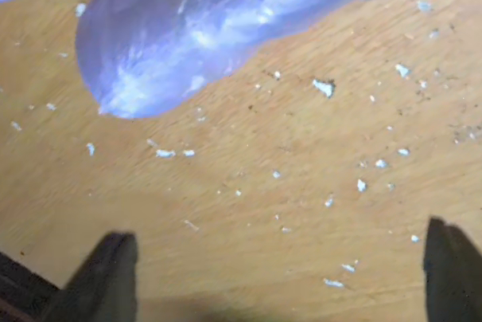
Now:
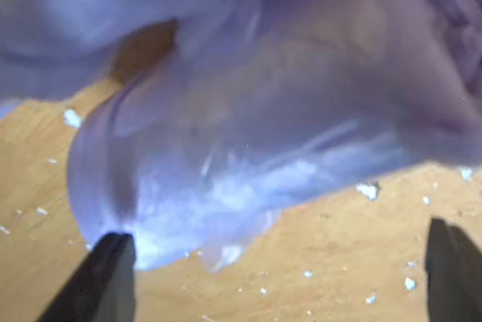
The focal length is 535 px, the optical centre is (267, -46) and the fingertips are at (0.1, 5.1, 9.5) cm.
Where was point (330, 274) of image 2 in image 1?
[295, 175]
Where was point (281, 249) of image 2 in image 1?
[254, 148]
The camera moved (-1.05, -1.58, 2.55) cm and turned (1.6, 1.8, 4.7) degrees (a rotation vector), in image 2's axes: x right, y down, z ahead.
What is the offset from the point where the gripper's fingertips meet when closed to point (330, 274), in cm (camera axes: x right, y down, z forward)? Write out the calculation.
Same point in image 1: (295, 175)
Lens distortion: small
Without the rotation = (295, 175) rotated by (-1.6, -1.8, -4.7) degrees = (297, 190)
Shift in y = 190 − 274 = -84 px
Pixels from centre = 190 − (-46) = 236 px
Depth = (focal length × move down − pixels from centre × move ahead) ÷ shift = (535 × (-1.58) − 236 × 2.55) ÷ (-84) = (-845.3 − 601.8) ÷ (-84) = -1447.1 ÷ (-84) = 17.2 cm
Right of the camera ≈ 2.0 cm
Down from the camera ≈ 9.6 cm
Offset = (right, down, depth) − fingertips = (2.0, 9.6, 17.2) − (0.1, 5.1, 9.5) = (1.9, 4.5, 7.7) cm
Would closing now pinch that exact spot? no
